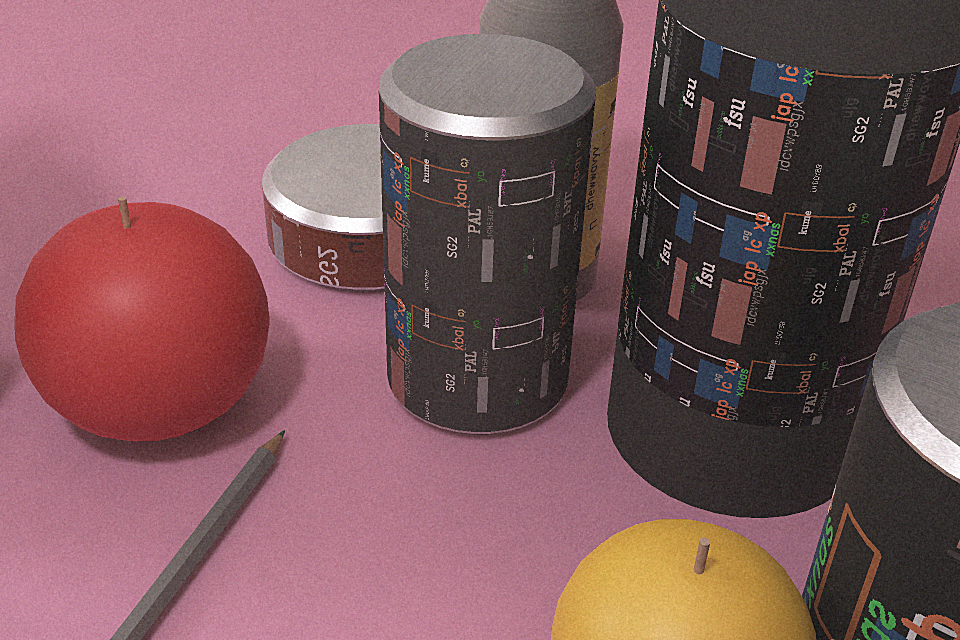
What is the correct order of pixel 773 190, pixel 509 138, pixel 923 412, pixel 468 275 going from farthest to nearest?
pixel 468 275
pixel 509 138
pixel 773 190
pixel 923 412

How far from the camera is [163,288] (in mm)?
347

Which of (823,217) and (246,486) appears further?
(246,486)

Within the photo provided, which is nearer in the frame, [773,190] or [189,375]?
[773,190]

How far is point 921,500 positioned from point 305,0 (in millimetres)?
549

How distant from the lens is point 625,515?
36.9 centimetres

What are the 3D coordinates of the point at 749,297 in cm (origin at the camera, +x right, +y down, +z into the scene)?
(7.5, -0.6, 32.0)

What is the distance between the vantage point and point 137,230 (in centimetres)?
35.8

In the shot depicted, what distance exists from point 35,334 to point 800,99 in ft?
0.765

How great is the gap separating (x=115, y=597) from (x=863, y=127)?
24.6 centimetres

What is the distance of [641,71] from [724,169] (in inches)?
13.59

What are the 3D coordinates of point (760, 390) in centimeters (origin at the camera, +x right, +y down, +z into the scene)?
(8.3, 2.1, 33.7)

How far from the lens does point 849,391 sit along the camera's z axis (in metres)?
0.344

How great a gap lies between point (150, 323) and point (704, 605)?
0.598 feet

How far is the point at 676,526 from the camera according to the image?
289 millimetres

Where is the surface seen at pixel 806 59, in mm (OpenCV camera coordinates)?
(79, -63, 276)

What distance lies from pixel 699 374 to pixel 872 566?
3.54 inches

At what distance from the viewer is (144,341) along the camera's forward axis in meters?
0.344

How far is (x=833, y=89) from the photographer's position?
0.913 feet

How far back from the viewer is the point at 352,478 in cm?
37.9

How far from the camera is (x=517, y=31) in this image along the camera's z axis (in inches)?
15.41

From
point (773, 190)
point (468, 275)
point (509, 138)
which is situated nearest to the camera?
point (773, 190)

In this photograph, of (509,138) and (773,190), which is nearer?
(773,190)
